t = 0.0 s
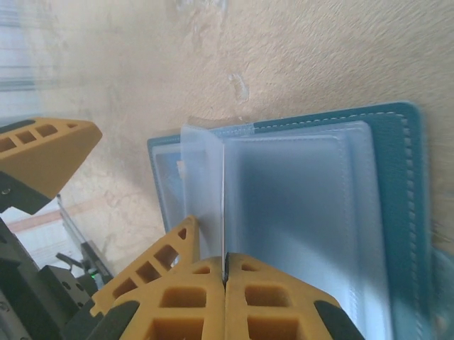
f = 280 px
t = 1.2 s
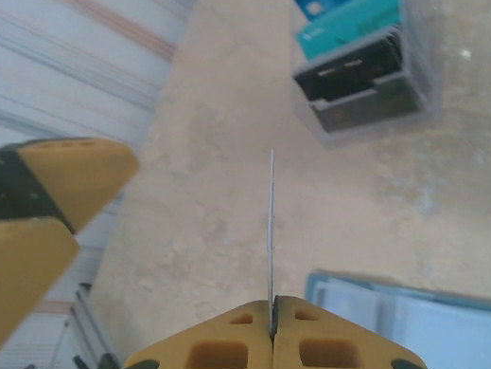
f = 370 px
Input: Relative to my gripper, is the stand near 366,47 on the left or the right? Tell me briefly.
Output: The stand near 366,47 lies to the gripper's right.
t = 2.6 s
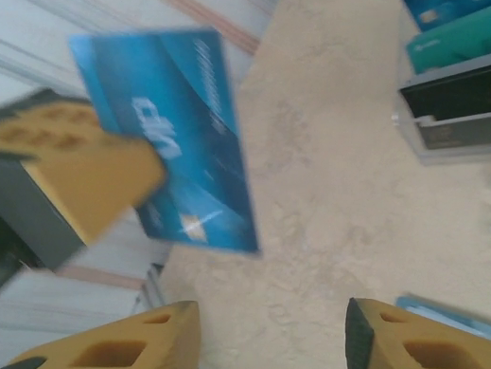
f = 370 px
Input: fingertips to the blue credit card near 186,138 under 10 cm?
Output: yes
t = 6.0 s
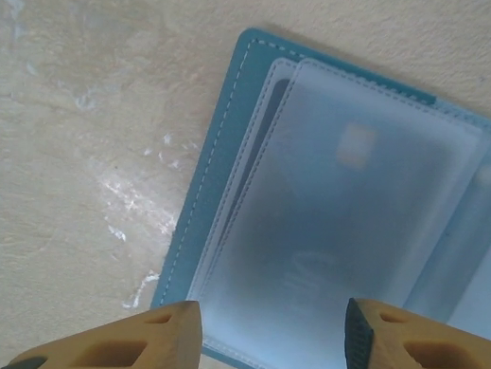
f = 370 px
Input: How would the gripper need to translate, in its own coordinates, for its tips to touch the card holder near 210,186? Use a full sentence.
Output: For the tool tip to get to the card holder near 210,186, move it 2.1 cm to the left, 1.9 cm up and 3.5 cm forward.
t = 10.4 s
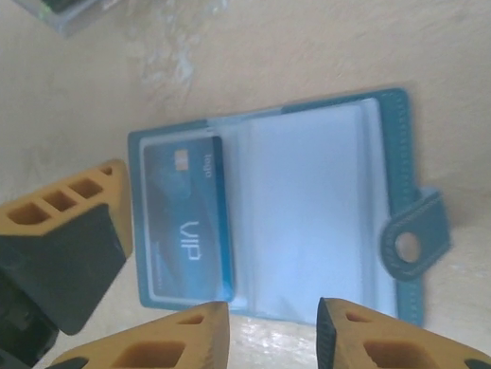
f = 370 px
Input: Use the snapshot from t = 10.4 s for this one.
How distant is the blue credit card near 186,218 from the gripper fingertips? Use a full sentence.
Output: The distance separating the blue credit card near 186,218 from the fingertips is 12.0 cm.
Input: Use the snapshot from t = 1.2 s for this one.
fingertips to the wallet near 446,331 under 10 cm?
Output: no
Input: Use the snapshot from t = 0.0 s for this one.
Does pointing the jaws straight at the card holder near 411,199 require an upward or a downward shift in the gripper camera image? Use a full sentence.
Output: For pointing at the card holder near 411,199, the required shift in the wrist image is up.
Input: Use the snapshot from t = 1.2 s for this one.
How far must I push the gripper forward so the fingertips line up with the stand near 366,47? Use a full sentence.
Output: The stand near 366,47 lies ahead of the gripper tips, along the gripper axis, by 20.2 cm.
